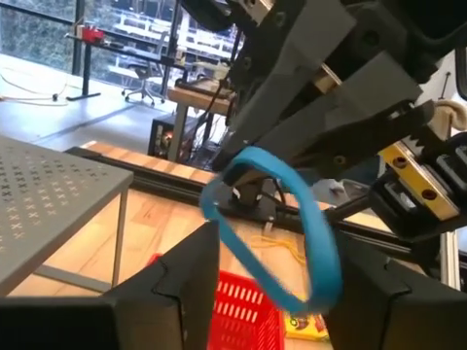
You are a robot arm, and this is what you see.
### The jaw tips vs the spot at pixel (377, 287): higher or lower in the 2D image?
Higher.

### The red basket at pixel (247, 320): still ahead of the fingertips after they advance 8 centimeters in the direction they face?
Yes.

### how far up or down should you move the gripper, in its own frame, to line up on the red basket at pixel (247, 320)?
22.7 centimeters down.

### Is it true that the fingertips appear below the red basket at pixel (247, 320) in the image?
No.

